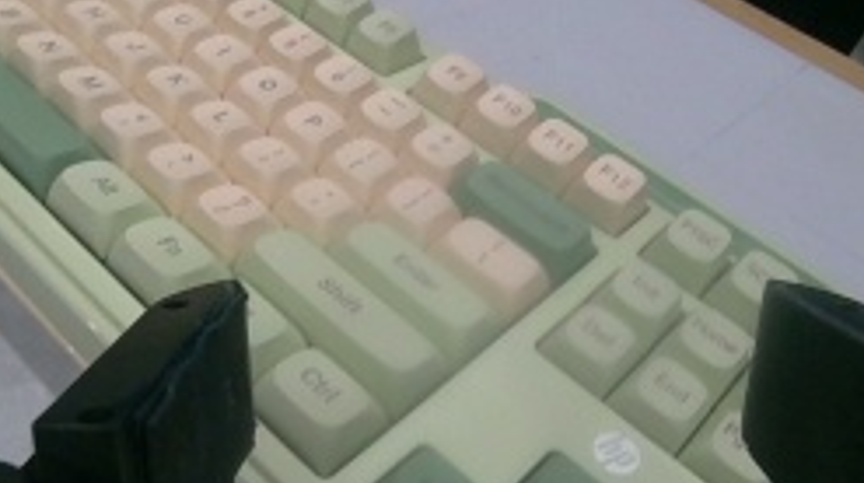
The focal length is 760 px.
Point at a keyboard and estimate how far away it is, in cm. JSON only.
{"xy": [176, 120], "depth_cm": 19.5}
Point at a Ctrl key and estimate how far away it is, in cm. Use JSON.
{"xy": [320, 411], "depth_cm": 14.3}
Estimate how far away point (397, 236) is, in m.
0.179
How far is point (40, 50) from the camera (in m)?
0.196
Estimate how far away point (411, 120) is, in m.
0.205
